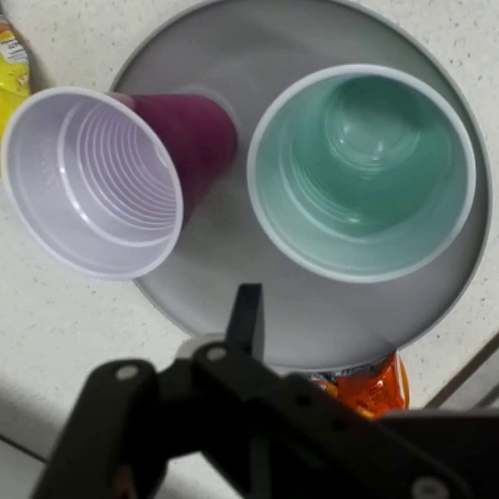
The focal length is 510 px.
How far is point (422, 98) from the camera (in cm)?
28.6
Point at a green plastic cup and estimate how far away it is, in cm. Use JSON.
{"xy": [363, 161], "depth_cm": 31.1}
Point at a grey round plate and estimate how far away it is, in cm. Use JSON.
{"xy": [236, 47], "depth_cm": 30.9}
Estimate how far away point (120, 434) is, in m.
0.087
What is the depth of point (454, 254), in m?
0.333
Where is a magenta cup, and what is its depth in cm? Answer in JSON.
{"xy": [116, 158], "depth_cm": 29.4}
